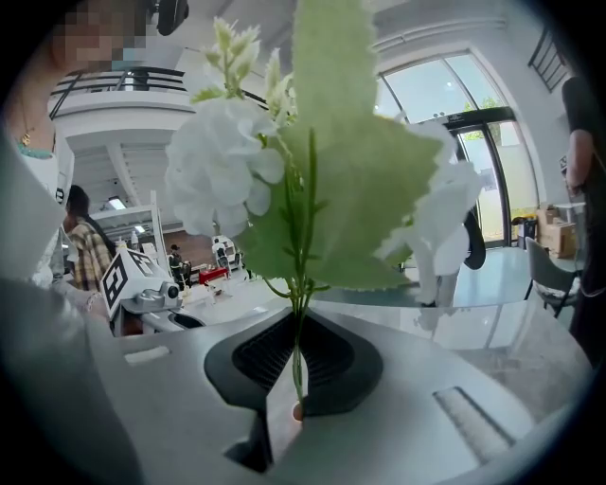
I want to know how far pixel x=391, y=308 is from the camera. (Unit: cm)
44.6 cm.

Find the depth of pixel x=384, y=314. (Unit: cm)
42.2 cm.

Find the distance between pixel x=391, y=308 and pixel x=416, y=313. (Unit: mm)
91 mm.

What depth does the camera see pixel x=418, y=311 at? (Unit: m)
0.378 m.

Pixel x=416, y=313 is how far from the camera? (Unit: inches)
14.7 in.

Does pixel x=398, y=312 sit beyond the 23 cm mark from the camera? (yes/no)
Yes.

